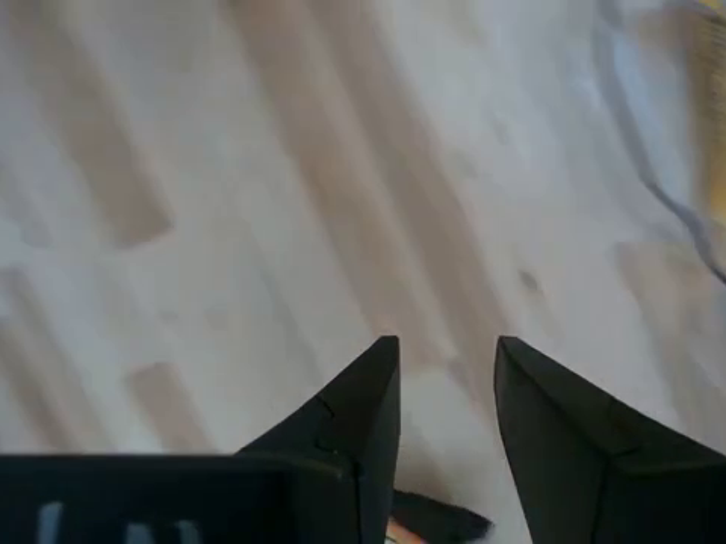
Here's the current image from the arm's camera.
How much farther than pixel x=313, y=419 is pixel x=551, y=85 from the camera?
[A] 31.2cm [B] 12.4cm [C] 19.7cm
C
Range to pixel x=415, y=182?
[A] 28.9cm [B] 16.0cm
A
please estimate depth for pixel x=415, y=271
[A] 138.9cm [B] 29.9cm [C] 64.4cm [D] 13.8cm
B
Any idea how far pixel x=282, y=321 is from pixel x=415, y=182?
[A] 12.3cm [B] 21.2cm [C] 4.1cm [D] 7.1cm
A
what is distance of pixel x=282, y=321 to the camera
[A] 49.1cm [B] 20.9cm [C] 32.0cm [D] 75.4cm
C
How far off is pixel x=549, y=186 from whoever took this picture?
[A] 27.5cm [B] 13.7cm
A
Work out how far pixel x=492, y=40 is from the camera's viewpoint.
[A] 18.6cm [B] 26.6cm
B
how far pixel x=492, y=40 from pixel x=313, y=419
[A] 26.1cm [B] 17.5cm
A
